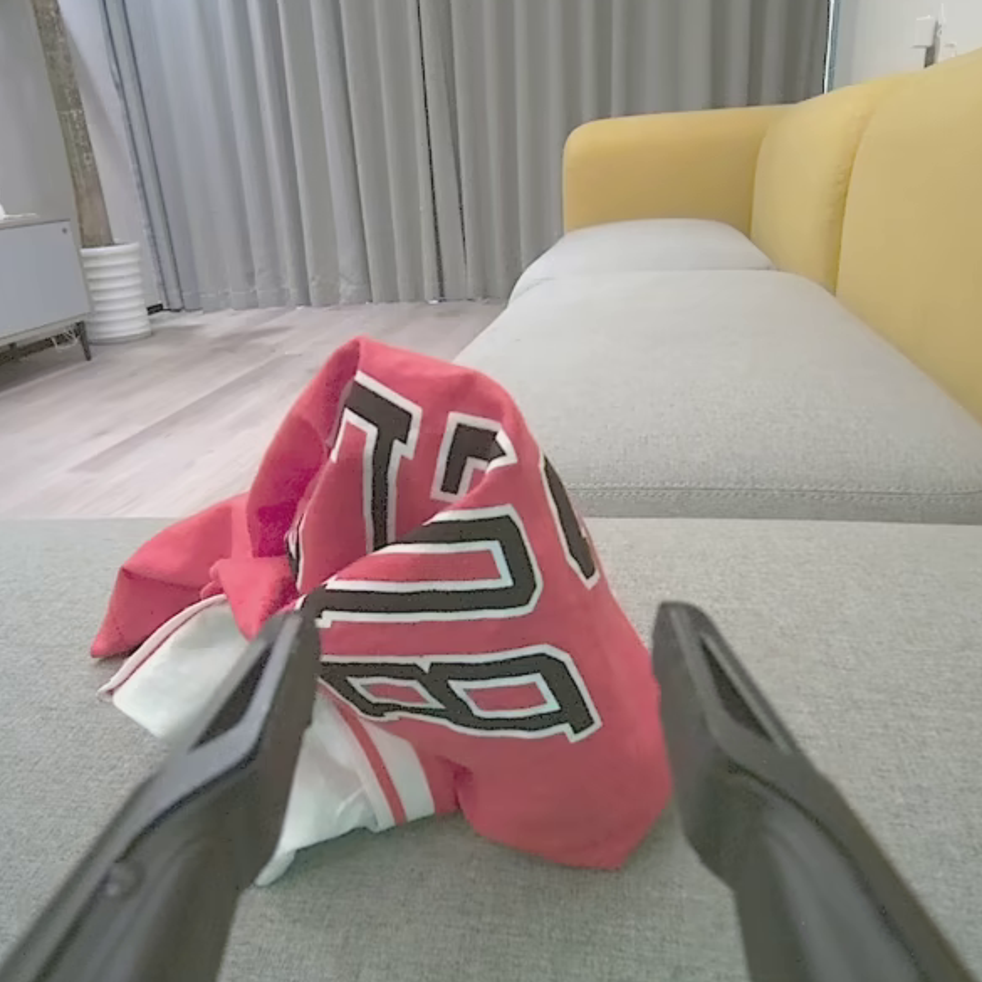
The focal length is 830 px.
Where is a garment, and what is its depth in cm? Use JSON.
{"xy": [402, 527], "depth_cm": 19.4}
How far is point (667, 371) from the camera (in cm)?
79.8
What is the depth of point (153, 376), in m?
2.701
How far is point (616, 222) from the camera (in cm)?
272.9
